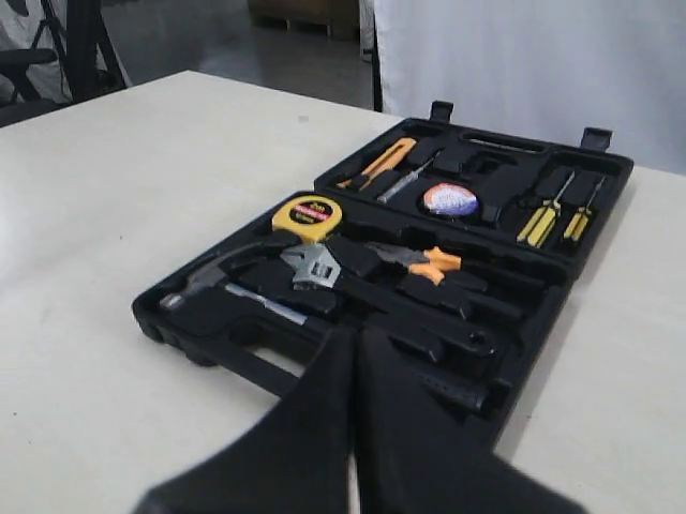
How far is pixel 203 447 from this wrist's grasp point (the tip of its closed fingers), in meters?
0.239

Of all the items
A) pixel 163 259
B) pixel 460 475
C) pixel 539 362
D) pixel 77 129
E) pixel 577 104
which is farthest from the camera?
pixel 577 104

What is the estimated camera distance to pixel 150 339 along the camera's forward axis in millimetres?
407

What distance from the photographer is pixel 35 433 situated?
0.336m

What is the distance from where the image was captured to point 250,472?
61mm

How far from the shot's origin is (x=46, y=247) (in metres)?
0.525

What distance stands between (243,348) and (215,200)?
0.278 m

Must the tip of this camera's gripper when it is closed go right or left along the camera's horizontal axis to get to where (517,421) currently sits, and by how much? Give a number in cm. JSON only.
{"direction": "right", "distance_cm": 10.6}

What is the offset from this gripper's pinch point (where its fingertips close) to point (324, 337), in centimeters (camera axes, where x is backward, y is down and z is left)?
(-24.2, 3.6, 1.4)

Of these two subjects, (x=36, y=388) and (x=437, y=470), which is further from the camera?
(x=36, y=388)

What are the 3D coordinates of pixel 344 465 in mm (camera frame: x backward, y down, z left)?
(-65, 28, 0)

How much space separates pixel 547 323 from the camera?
0.353m

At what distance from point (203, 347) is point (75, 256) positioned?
22.4cm

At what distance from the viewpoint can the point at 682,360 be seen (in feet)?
1.191

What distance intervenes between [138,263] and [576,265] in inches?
15.01

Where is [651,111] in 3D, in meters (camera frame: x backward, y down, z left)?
(-0.996, -0.233, -0.577)

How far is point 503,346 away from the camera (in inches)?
13.21

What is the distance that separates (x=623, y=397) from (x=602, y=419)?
2.4 centimetres

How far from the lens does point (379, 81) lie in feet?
4.626

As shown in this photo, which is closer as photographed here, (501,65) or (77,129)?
(77,129)

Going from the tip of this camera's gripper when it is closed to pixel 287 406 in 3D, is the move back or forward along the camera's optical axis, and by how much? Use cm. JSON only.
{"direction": "back", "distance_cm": 3.9}

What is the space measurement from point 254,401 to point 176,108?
2.155 ft

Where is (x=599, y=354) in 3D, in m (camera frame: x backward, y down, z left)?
(-0.371, 0.082, -0.179)

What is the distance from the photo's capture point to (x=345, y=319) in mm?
380

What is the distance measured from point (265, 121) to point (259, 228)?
1.209 ft

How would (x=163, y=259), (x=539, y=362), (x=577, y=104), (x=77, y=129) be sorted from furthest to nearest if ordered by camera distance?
(x=577, y=104) > (x=77, y=129) > (x=163, y=259) > (x=539, y=362)

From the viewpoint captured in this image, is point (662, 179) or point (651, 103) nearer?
point (662, 179)
